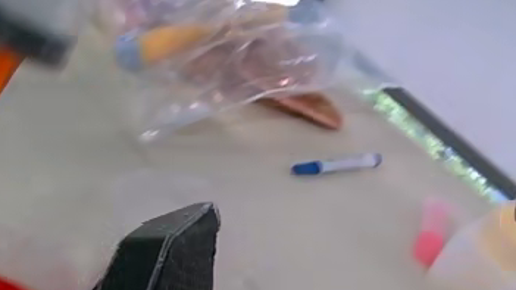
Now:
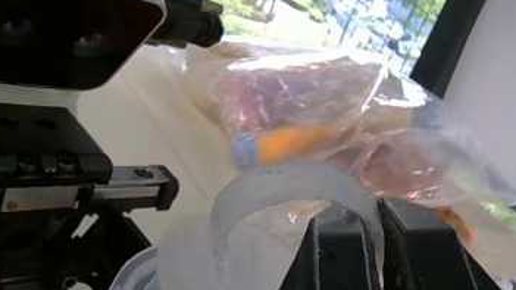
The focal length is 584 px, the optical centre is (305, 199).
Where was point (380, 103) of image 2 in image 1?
[253, 0]
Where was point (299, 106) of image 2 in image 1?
[175, 5]
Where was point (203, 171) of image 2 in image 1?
[89, 72]
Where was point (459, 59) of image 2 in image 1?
out of view
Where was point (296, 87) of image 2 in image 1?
out of view
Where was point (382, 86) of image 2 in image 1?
out of view
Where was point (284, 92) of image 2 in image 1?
out of view
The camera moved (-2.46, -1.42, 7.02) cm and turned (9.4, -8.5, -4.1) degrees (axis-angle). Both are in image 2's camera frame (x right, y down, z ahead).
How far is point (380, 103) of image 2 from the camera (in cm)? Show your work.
Match in image 1: (253, 0)
Lens distortion: small
Corrected for the turn = (253, 0) rotated by (-9.4, 8.5, 4.1) degrees = (351, 102)
Disparity in x = 351 − 380 = -29 px
Pixels from centre = 351 − 305 = 46 px
Depth = (focal length × move right − pixels from centre × move ahead) / disparity = (584 × (-2.46) − 46 × 7.02) / (-29) = (-1436.64 − 322.92) / (-29) = -1759.56 / (-29) = 60.7 cm
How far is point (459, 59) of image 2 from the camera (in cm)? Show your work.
Match in image 1: out of view, so can't triangulate
Depth by eye ≈ 86.2 cm
